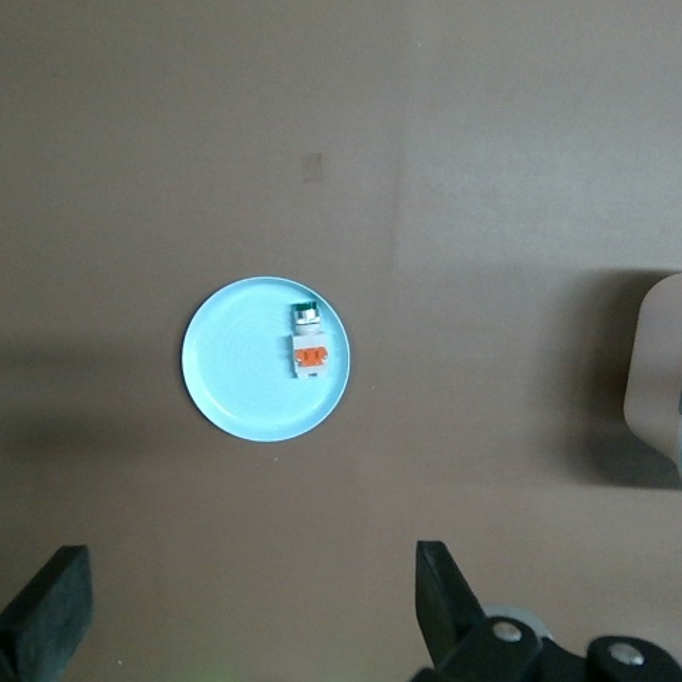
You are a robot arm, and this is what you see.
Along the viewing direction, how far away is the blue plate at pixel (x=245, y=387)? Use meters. 0.623 m
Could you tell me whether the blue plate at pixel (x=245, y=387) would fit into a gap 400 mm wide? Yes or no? yes
